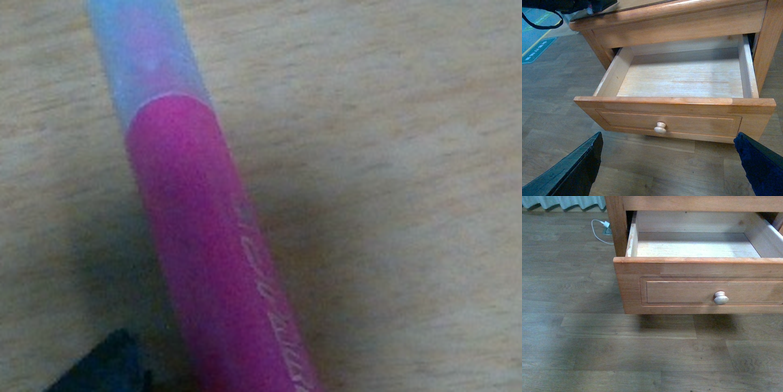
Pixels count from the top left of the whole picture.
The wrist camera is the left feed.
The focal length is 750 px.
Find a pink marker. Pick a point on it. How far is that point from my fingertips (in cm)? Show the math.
Where the fingertips would meet: at (391, 354), depth ≈ 10.2 cm
Pink marker: at (244, 342), depth ≈ 9.9 cm
Forward = object depth - fingertip depth = 9.9 - 10.2 = -0.3 cm
Right of the fingertips ≈ -2.0 cm
Down from the fingertips ≈ -0.2 cm
Total distance = √(forward² + right² + down²) = √((-0.3)² + (-2.0)² + (-0.2)²) = 2.0 cm
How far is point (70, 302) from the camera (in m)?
0.118
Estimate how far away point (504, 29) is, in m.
0.145
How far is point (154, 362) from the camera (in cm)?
11.2
